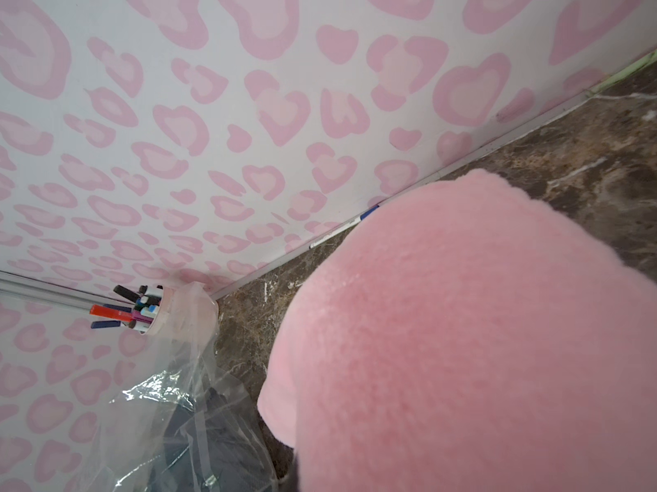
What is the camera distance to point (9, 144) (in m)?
0.357

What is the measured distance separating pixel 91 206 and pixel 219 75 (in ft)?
1.081

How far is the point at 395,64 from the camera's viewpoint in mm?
266

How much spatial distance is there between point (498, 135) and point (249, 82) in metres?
0.286

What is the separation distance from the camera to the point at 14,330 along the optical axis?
0.624m

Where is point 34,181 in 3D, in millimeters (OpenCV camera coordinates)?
(-423, -86, 408)

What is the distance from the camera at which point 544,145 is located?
267 mm

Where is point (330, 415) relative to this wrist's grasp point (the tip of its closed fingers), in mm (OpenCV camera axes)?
(-2, -3, -11)

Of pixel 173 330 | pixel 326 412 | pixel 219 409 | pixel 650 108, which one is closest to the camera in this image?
pixel 326 412

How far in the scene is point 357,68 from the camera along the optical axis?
270 mm

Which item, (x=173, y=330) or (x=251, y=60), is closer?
(x=251, y=60)

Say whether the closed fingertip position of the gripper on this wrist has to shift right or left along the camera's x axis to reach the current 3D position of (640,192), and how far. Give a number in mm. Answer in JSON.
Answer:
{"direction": "right", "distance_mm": 238}

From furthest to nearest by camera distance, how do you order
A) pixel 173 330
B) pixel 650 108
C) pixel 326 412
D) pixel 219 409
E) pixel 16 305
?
pixel 16 305 → pixel 173 330 → pixel 219 409 → pixel 650 108 → pixel 326 412

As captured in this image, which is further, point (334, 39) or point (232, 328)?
point (232, 328)

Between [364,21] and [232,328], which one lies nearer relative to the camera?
[364,21]

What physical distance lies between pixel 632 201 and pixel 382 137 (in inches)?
9.03

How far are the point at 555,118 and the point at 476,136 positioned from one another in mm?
74

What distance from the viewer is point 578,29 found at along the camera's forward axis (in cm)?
23.7

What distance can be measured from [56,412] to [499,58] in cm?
99.9

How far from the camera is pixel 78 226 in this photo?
489 mm

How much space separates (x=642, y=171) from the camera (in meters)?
0.210

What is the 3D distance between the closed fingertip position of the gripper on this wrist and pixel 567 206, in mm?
262

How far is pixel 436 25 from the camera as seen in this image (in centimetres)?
23.9

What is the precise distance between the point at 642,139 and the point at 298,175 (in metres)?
0.340

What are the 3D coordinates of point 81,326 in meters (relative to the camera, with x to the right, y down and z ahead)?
(-0.619, 0.188, 0.705)

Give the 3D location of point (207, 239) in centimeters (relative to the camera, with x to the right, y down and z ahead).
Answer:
(-22.1, -1.2, 51.2)

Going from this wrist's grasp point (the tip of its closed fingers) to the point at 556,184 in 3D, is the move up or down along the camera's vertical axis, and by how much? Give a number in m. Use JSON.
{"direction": "up", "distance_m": 0.104}
